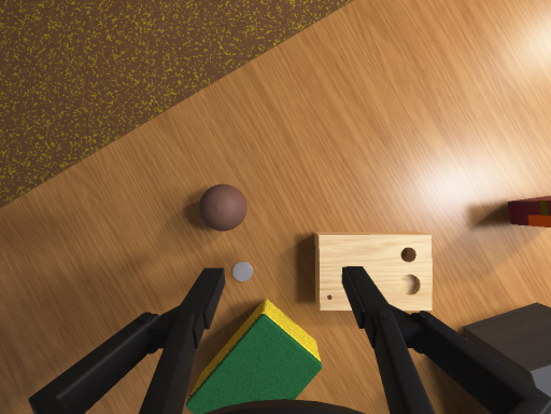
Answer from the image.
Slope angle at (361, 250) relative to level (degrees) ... 0
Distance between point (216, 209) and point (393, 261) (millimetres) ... 153
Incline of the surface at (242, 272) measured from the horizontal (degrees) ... 0
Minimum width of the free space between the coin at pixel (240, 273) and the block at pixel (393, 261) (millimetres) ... 60
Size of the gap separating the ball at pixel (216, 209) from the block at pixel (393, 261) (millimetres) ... 66
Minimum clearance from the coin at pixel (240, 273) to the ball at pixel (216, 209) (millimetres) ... 36
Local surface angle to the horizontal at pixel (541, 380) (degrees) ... 0
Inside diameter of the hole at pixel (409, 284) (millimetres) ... 18
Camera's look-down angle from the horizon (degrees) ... 88
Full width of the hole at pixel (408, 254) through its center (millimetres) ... 13
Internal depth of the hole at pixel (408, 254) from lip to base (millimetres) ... 16
